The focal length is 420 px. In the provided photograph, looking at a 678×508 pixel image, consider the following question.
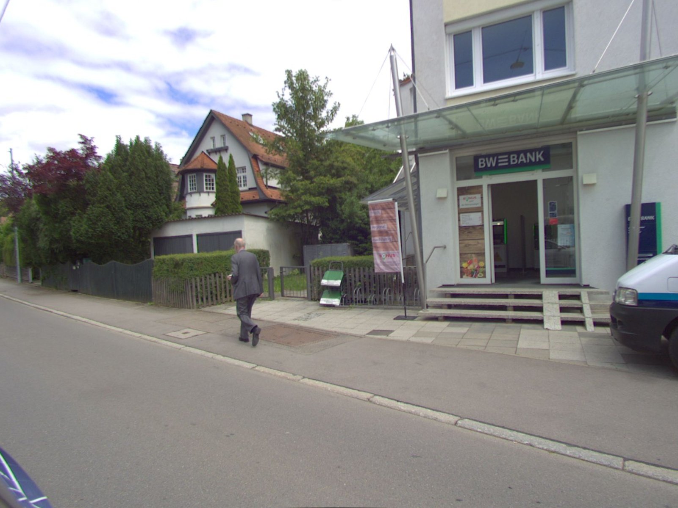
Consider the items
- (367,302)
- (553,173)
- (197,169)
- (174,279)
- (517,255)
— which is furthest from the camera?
(197,169)

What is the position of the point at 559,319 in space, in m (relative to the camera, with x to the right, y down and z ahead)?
(3.57, 1.03, 6.83)

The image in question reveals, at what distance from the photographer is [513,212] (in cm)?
1327

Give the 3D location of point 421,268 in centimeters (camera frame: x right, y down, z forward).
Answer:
(169, 29, 861)

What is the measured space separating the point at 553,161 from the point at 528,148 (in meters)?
0.59

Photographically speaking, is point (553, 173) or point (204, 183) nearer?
point (553, 173)

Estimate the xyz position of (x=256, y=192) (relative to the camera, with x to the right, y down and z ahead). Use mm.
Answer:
(-5197, -3770, 26668)

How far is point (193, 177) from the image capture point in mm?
27735

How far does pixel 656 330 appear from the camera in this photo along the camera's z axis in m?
4.34

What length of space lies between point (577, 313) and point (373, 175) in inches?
666

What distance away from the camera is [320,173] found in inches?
714

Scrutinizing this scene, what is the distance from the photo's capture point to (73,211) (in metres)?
16.4

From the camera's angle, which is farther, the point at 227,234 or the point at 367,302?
the point at 227,234

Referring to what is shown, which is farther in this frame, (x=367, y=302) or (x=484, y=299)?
(x=367, y=302)

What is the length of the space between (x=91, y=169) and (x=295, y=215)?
7.78 meters

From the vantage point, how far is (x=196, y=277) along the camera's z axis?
1086 centimetres

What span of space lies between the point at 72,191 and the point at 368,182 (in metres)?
13.4

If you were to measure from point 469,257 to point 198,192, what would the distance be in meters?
22.1

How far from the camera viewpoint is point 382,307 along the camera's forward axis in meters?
9.48

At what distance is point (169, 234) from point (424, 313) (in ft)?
45.5

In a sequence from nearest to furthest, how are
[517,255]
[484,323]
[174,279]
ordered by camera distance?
[484,323] < [174,279] < [517,255]

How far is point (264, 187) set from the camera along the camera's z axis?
26491 mm

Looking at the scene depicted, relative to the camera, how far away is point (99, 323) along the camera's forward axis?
9.82 m
